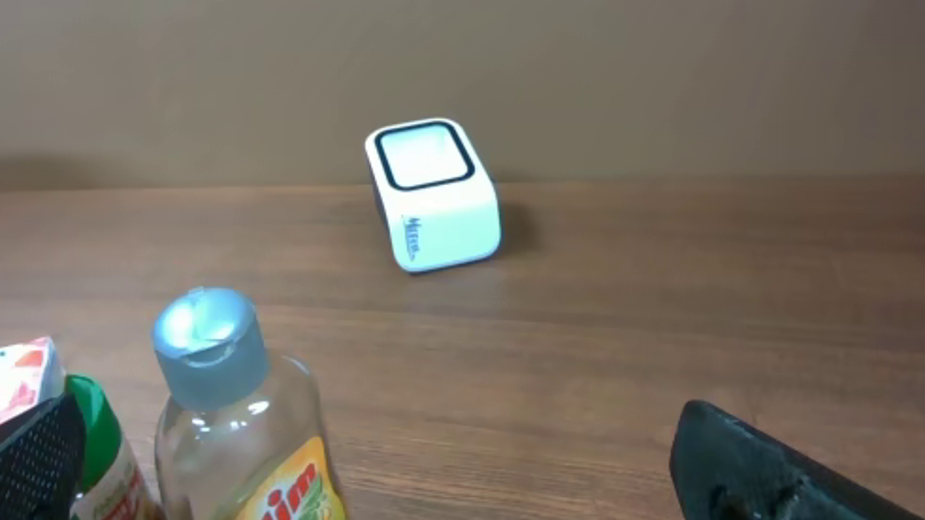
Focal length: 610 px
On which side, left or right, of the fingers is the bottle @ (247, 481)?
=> Left.
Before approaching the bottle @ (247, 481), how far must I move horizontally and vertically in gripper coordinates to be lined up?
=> Left 40 millimeters and down 83 millimeters.
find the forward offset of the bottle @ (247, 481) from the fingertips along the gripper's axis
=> 62 millimeters.
